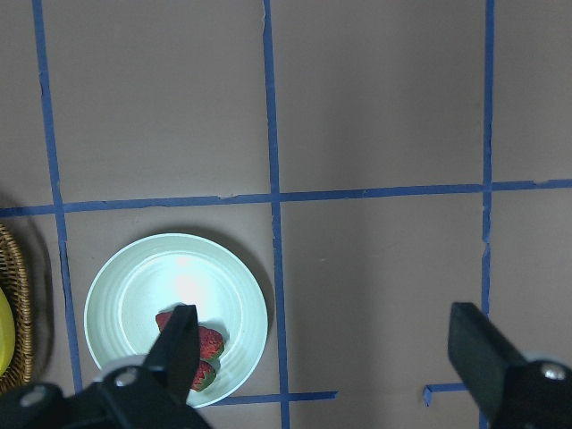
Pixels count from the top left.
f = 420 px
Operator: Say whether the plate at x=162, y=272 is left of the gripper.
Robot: Yes.
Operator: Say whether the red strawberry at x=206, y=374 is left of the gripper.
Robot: Yes.
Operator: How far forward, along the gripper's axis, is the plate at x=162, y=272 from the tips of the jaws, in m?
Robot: 0.287 m from the fingertips.
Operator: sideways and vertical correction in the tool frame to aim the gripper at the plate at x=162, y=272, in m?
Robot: Move the gripper 0.163 m left and 0.088 m down.
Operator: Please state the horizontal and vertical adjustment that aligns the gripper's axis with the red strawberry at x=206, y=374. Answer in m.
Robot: Shift 0.113 m left and 0.197 m down.
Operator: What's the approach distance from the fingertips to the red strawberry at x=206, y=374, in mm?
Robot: 260 mm along the approach axis.
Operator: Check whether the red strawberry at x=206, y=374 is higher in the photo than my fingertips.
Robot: No.
